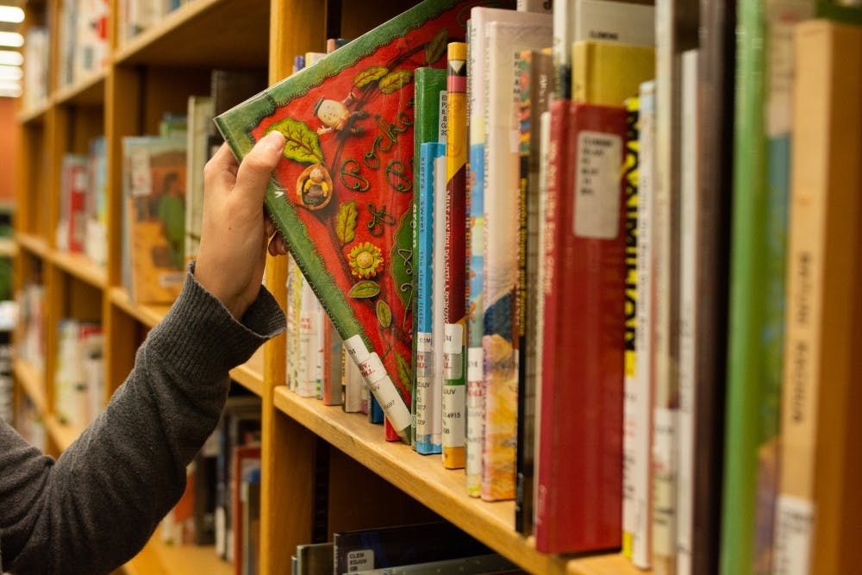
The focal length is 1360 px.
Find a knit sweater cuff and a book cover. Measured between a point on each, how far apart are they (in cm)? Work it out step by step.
Knit sweater cuff: pixel (211, 331), depth: about 103.8 cm
Book cover: pixel (502, 250), depth: about 80.6 cm
Difference across the image: about 21.6 cm
Depth difference = 103.8 - 80.6 = 23.2 cm
Total distance = sqrt(difference across the image^2 + depth difference^2) = sqrt(21.6^2 + 23.2^2) = 31.7 cm
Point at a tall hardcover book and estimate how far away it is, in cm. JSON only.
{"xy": [528, 277], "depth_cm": 75.7}
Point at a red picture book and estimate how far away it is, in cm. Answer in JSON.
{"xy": [584, 331], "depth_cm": 72.0}
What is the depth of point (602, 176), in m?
0.718
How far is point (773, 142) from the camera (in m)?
0.632
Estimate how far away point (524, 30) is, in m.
0.817
